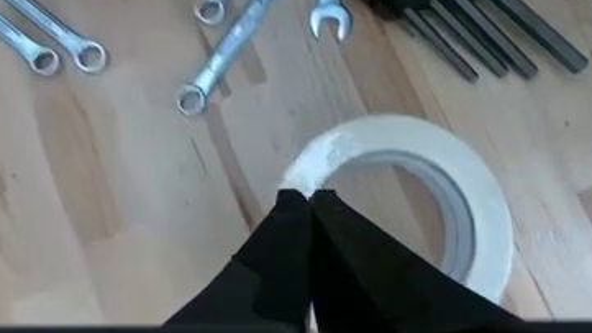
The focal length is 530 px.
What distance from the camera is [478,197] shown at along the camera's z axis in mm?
265

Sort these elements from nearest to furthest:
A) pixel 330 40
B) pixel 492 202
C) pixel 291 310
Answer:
pixel 291 310 → pixel 492 202 → pixel 330 40

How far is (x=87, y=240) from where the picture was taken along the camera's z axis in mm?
290

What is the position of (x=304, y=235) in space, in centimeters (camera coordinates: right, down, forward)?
(0.1, 1.0, 8.4)

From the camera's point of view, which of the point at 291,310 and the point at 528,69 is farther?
the point at 528,69

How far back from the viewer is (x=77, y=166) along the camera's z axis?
0.292 metres

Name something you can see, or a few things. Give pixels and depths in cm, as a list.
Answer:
- white tape roll (422, 210): 30.1 cm

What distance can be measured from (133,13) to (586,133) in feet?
0.881

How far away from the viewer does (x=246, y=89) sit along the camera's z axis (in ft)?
0.985

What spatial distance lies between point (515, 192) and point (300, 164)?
5.01 inches

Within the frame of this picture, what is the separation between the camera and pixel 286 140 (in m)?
0.299

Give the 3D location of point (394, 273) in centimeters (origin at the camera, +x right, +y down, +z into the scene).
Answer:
(1.3, 1.4, 7.2)

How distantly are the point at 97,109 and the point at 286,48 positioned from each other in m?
0.114

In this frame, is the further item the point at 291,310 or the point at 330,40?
the point at 330,40

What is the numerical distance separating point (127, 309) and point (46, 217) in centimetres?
6.8

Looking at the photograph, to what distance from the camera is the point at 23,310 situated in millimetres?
285

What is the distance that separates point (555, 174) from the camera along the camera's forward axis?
307 millimetres

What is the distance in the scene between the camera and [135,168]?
29.4 centimetres
